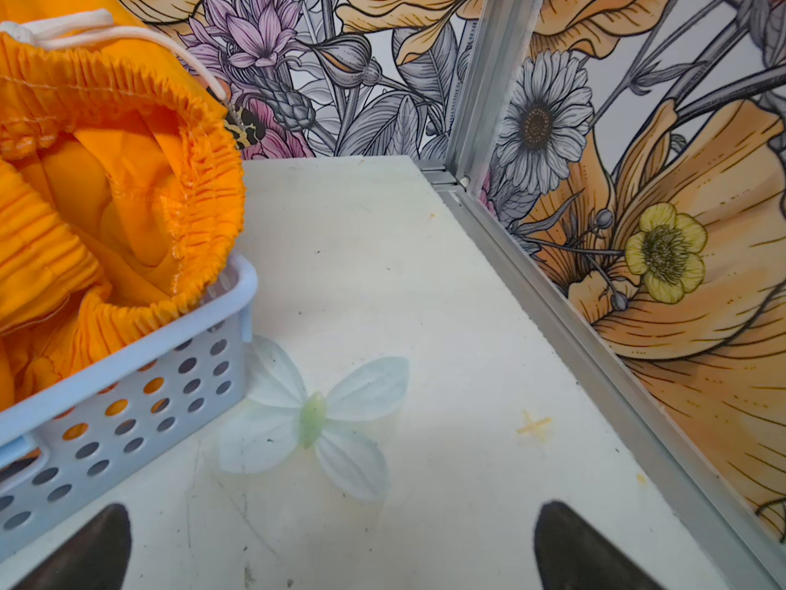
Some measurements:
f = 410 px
Q1. If the white drawstring located at (46, 34) were slid sideways to the nearer side edge of the photo, which edge would it reach, right or left?
A. right B. left
A1. B. left

Q2. Which direction, right or left, do you sweep the white drawstring located at (46, 34) to get it farther from the gripper, as the camera sees it?
A. left B. right
A2. A. left

Q3. Which direction, left or right, would you tug the cloth located at (0, 192) to get it farther from the middle of the image?
A. left B. right
A3. A. left

